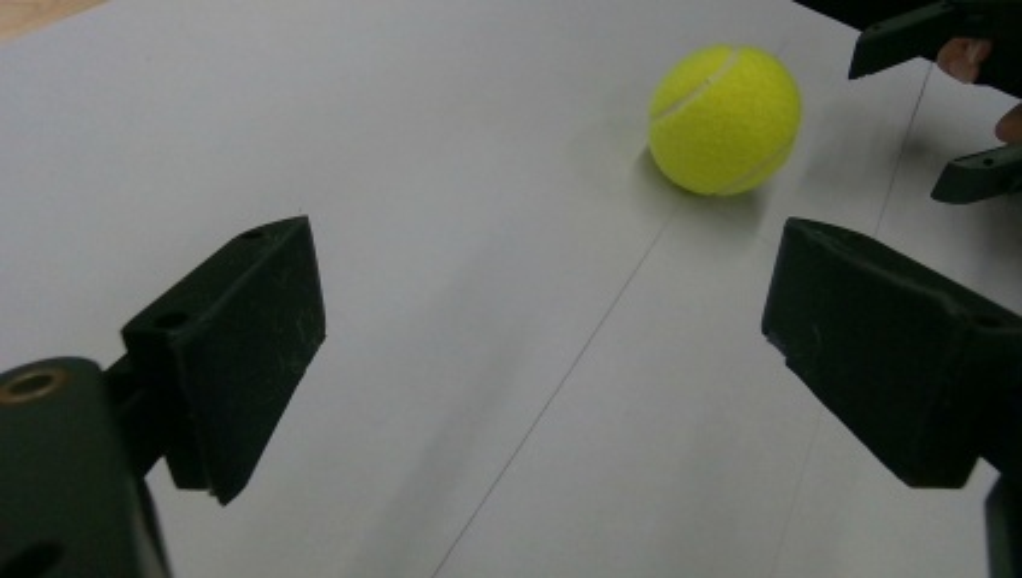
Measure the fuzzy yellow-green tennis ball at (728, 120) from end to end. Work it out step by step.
True size ~ 6.2 cm
Edge pixels: (649, 120), (799, 120)
Size in the image = 799 - 649 = 150 px
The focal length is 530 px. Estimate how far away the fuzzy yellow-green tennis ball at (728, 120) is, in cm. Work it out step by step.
Depth = focal length * true size / size in the image = 530 * 6.2 / 150 = 21.9 cm
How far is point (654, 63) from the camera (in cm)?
32.3
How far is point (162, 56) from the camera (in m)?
0.254
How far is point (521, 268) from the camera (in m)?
0.222
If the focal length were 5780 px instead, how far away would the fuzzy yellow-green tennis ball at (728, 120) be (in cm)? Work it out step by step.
Depth = focal length * true size / size in the image = 5780 * 6.2 / 150 = 238.9 cm
